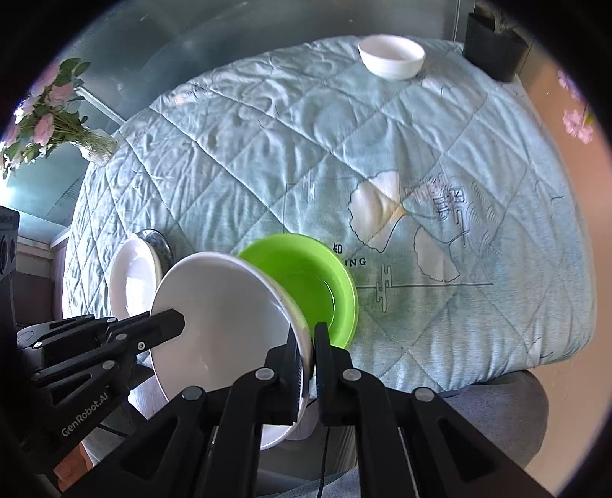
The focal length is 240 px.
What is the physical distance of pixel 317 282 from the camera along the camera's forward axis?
23.2 cm

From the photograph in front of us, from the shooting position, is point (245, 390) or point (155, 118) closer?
point (245, 390)

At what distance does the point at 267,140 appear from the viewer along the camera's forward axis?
0.943ft

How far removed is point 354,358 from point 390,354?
0.120ft

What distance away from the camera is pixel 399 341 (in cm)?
21.0

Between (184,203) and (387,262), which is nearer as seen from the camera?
(387,262)

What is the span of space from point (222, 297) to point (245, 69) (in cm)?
44.4

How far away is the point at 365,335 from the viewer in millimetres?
219

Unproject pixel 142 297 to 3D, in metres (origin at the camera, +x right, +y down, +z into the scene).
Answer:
(-0.251, 0.049, 0.292)

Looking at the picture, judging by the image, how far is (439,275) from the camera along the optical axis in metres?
0.211

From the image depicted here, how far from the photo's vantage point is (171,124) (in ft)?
1.186

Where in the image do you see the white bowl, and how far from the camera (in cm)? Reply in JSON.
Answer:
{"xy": [222, 310], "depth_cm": 14.5}

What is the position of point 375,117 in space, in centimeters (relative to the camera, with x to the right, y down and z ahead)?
(8.9, -19.4, 25.6)

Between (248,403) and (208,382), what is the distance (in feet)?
0.342

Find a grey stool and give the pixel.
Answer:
(497, 414)

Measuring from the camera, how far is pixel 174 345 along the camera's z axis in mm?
140

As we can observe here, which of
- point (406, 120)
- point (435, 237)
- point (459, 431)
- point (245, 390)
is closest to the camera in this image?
point (459, 431)

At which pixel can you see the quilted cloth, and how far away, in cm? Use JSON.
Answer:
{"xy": [398, 300], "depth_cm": 21.7}

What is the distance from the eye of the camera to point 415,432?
0.053 meters

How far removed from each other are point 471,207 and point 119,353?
324 mm
